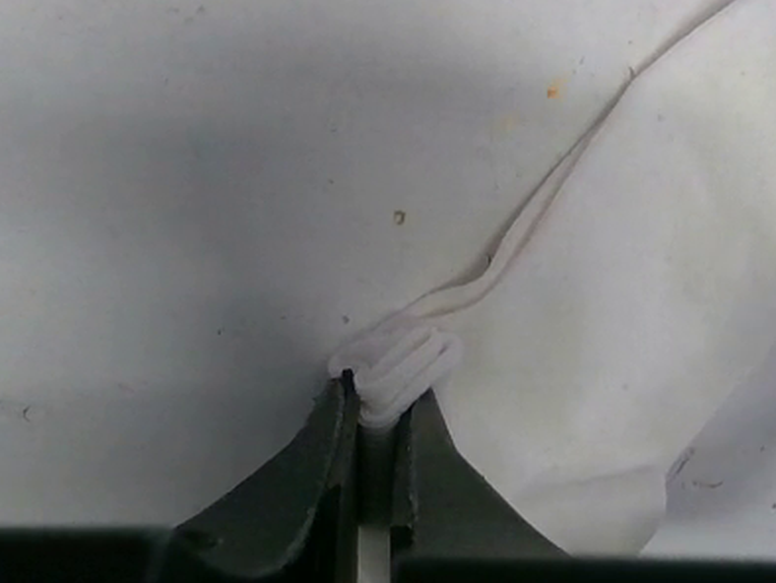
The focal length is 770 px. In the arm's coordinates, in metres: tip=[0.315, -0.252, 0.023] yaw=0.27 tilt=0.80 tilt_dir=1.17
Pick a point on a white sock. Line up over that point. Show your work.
White sock: pixel (717, 264)
Spot straight below the gripper: (356, 378)
Error right in the image ≈ 0.101 m
Error up in the image ≈ 0.015 m
Image right, in the arm's axes = (cos(yaw), sin(yaw)) = (cos(0.27), sin(0.27)) = (0.964, 0.267)
Image up, in the arm's axes = (-sin(yaw), cos(yaw)) = (-0.267, 0.964)
Move = error right × image right + error up × image up = 0.101 × (0.964, 0.267) + 0.015 × (-0.267, 0.964) = (0.093, 0.041) m
New position = tip + move = (0.315, -0.252) + (0.093, 0.041) = (0.408, -0.211) m
Length of the move = √(0.093² + 0.041²) = 0.102 m
Lined up already (within 0.02 m)? 0.102 ≥ 0.02, so no
